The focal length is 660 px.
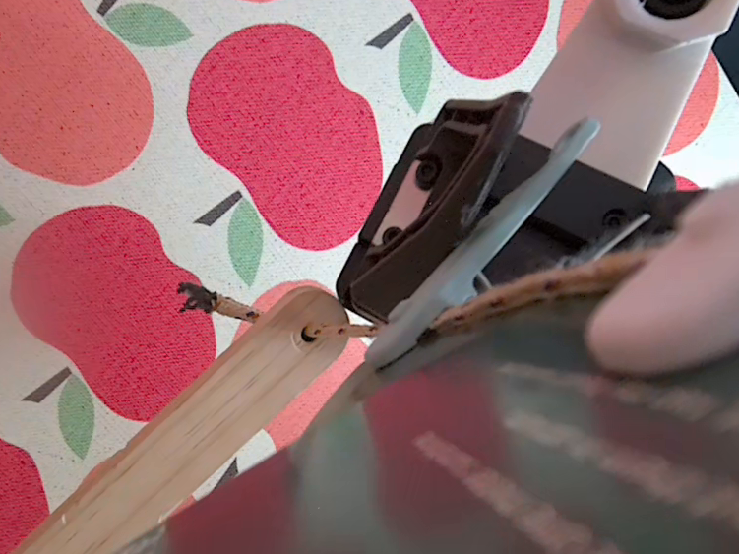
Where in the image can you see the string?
(512, 294)

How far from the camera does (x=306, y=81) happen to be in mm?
580

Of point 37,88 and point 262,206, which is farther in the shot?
point 262,206

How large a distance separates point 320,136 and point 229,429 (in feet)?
1.283

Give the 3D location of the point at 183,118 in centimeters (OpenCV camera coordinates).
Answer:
(-15.7, -12.2, 54.3)

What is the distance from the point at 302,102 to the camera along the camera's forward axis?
0.580 metres

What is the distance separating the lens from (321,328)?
0.241 metres

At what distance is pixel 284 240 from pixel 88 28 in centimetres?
22.5

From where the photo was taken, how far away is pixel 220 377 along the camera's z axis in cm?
23.2

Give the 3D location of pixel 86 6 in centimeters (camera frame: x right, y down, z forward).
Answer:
(-22.7, -20.0, 51.1)

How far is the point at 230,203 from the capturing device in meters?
0.561

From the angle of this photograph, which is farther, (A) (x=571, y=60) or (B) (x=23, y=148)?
(B) (x=23, y=148)

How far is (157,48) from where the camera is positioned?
53.3 centimetres

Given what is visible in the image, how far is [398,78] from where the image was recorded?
2.003 feet

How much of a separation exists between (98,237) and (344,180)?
8.56 inches

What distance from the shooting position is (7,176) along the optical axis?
49.2cm

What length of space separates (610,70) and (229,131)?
0.384 meters

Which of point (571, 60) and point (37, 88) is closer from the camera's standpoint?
point (571, 60)
